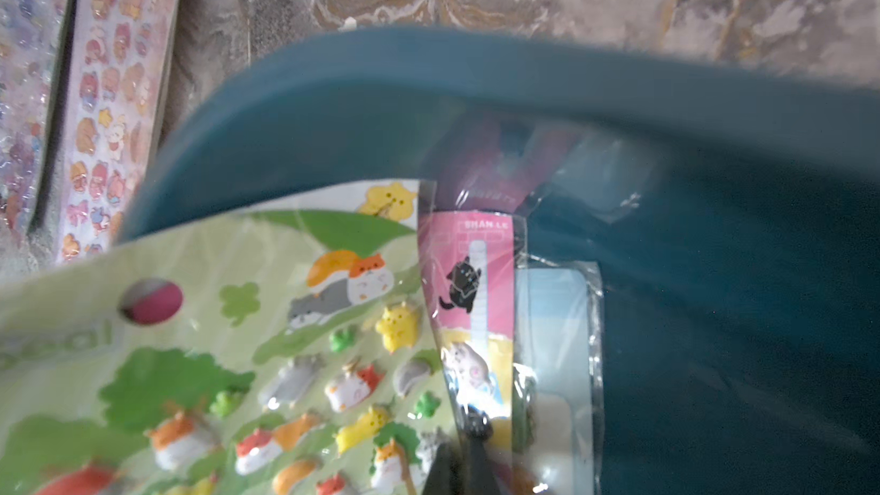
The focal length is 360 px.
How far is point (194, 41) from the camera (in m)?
0.166
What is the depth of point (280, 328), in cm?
7.6
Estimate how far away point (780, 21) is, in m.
0.078
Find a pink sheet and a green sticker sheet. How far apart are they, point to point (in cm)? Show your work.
Pink sheet: pixel (469, 276), depth ~ 8.7 cm
Green sticker sheet: pixel (192, 386), depth ~ 7.0 cm
Difference across the image ~ 5.8 cm
Depth difference = 8.7 - 7.0 = 1.7 cm
Straight-line distance = sqrt(difference across the image**2 + depth difference**2) = sqrt(5.8**2 + 1.7**2) = 6.0 cm
